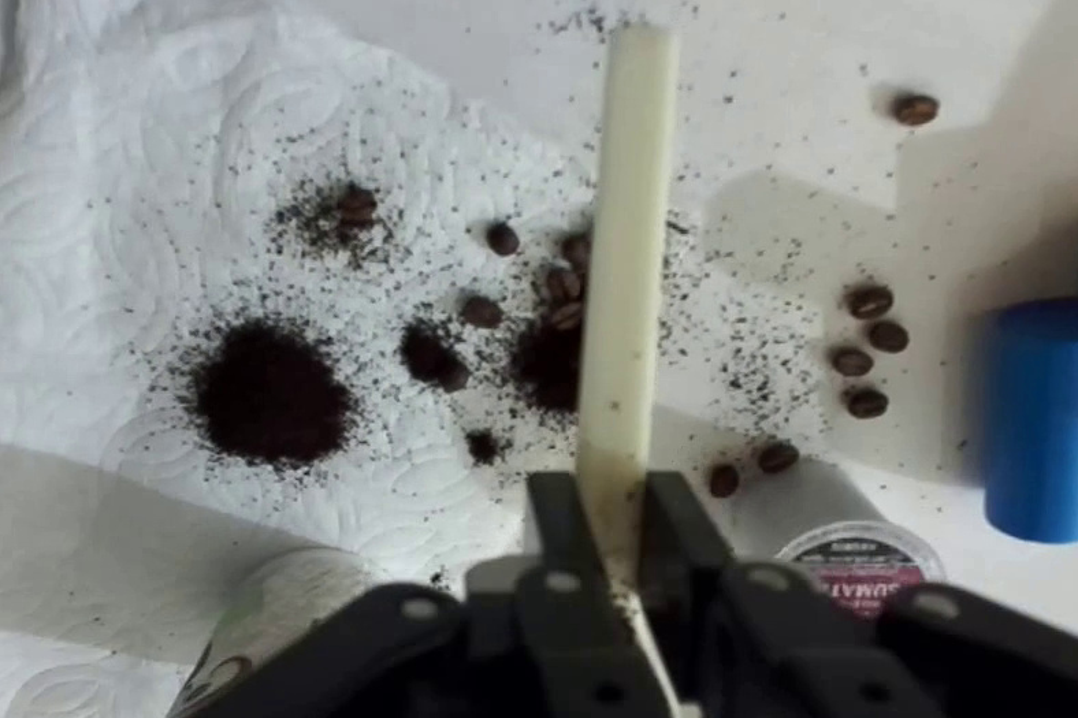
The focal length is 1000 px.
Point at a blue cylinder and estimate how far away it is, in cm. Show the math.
Position in the image: (1056, 339)
Edges: (1041, 542), (1061, 298)
Span in the image = √((1061 - 1041)² + (542 - 298)²) = 245 px
True span ≈ 6.5 cm
Distance from the camera = focal length · true span / span in the image = 1000 · 6.5 / 245 = 26.5 cm
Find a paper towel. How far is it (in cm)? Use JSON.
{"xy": [193, 104], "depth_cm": 25.5}
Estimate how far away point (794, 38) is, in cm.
24.3
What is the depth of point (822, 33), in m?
0.242
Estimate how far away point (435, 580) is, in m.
0.318
